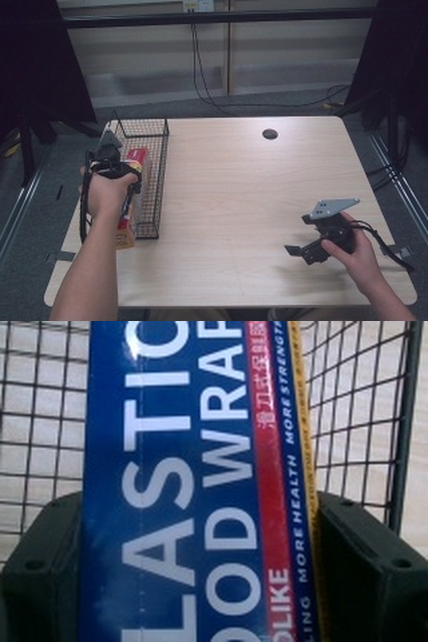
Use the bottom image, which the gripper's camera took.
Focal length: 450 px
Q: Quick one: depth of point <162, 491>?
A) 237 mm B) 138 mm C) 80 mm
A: C)
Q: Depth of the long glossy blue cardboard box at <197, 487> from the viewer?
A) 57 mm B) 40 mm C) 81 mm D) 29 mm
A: C)
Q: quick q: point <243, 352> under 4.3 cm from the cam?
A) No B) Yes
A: A)
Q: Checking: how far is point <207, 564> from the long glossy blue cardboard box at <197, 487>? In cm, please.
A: 1.4 cm
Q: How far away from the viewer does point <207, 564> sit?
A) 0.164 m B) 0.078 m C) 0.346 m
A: B)
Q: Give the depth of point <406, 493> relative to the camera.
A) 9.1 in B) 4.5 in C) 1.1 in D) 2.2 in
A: A)
